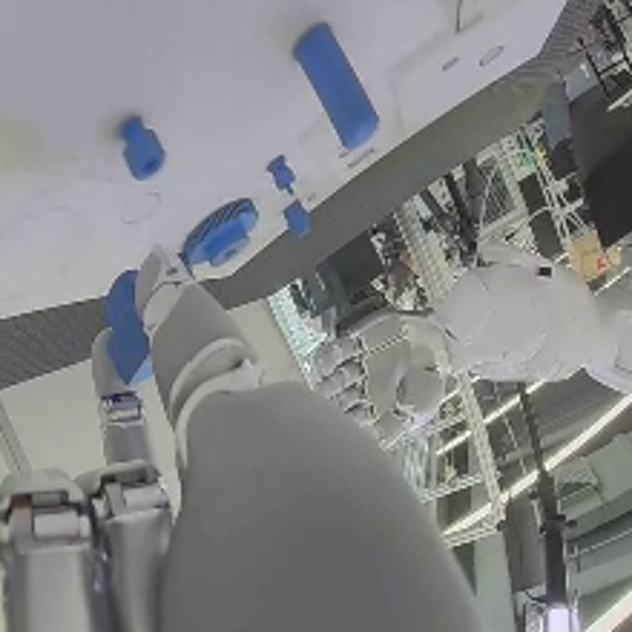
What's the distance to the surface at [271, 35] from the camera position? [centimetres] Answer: Approximately 12.7 cm.
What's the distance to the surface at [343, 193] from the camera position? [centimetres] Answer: Approximately 44.6 cm.
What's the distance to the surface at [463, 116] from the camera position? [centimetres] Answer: Approximately 43.3 cm.
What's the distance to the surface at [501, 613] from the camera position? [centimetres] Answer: Approximately 234.8 cm.
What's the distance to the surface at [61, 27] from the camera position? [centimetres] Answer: Approximately 7.2 cm.
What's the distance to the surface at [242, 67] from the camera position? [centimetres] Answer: Approximately 13.3 cm.
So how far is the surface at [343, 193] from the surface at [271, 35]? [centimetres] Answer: Approximately 32.4 cm.
